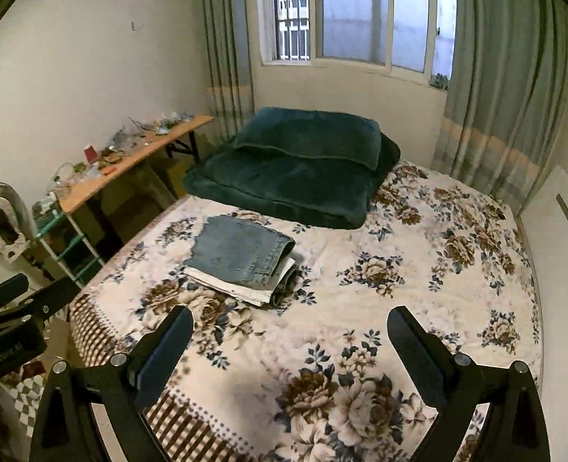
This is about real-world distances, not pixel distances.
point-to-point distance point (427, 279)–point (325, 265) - 385mm
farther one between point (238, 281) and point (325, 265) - point (325, 265)
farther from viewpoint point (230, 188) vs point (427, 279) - point (230, 188)
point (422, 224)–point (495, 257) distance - 412mm
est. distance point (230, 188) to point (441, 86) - 1453mm
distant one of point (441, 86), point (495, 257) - point (441, 86)
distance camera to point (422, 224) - 958mm
